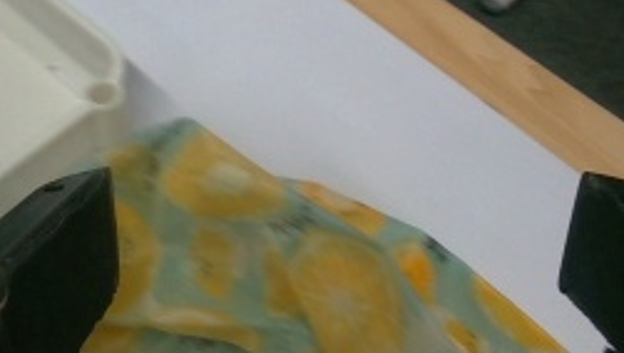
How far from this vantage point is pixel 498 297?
227 millimetres

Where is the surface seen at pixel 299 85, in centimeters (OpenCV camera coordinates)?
(-0.8, -5.2, 30.8)

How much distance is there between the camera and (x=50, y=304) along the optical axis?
7.0 centimetres

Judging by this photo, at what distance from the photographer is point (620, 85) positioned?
4.265ft

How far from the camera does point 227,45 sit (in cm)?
31.2

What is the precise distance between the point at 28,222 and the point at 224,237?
0.141m

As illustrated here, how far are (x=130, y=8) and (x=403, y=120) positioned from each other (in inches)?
6.79

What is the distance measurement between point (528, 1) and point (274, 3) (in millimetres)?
1242

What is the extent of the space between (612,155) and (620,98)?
1.076m

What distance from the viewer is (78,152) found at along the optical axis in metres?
0.237

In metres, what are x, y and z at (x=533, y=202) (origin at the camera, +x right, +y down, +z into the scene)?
(0.119, 0.014, 0.299)

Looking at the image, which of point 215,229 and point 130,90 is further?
point 130,90

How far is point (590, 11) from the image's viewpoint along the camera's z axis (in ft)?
4.658

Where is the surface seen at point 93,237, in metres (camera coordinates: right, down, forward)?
(-0.034, 0.009, 0.082)

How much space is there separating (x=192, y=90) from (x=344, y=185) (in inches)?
3.82

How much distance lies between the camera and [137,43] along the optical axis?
30.1 cm

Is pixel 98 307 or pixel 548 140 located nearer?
pixel 98 307

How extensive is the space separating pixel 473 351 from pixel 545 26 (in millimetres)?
1324

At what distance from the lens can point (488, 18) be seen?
1327 millimetres

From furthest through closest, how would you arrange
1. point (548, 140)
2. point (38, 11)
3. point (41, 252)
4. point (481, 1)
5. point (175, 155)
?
1. point (481, 1)
2. point (548, 140)
3. point (38, 11)
4. point (175, 155)
5. point (41, 252)

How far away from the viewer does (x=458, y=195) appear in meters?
0.292

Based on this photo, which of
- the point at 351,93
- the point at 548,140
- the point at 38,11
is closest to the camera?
the point at 38,11

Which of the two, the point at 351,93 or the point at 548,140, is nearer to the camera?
the point at 351,93
